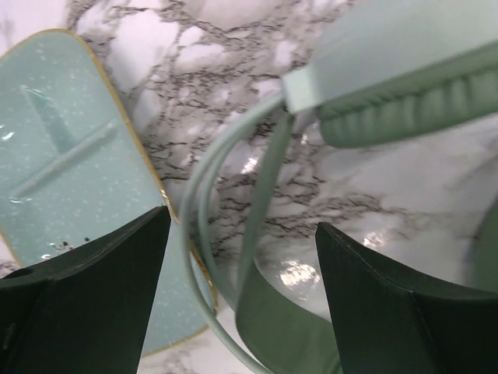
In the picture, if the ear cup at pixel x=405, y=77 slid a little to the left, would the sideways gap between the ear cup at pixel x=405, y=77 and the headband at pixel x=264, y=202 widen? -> no
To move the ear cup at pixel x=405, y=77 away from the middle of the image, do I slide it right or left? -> right
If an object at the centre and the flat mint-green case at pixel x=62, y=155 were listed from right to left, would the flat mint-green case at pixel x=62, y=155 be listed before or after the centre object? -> after
